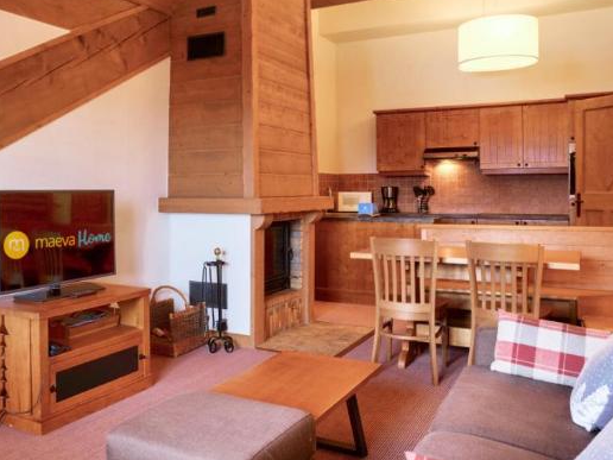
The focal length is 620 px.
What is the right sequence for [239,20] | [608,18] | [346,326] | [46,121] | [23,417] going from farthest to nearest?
[608,18], [346,326], [239,20], [46,121], [23,417]

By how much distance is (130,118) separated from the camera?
4697mm

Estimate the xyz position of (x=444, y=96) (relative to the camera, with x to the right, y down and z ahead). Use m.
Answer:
(1.62, -1.62, 7.79)

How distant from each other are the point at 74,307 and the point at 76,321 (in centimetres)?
22

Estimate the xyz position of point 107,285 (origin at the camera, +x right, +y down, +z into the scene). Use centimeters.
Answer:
(-131, 37, 394)

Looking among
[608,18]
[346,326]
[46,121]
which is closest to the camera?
[46,121]

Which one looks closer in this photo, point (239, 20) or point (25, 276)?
point (25, 276)

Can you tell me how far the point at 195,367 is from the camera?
175 inches

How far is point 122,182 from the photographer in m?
4.67

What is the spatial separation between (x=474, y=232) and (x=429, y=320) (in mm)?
1531

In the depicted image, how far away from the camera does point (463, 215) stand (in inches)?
308

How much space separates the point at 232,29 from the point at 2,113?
2078 mm

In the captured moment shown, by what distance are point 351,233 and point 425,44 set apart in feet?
8.54

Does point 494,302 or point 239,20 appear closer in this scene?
point 494,302

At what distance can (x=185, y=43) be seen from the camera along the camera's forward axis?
16.6ft

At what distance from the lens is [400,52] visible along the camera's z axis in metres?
7.94

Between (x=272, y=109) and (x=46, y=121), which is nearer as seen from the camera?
(x=46, y=121)

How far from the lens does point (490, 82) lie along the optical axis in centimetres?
764

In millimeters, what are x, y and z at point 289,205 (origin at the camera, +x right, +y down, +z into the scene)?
(-166, -217, 5318)

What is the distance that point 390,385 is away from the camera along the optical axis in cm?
418

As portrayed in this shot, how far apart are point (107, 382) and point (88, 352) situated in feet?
0.86

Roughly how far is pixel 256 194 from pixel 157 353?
4.78 ft

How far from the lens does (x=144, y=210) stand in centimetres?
494
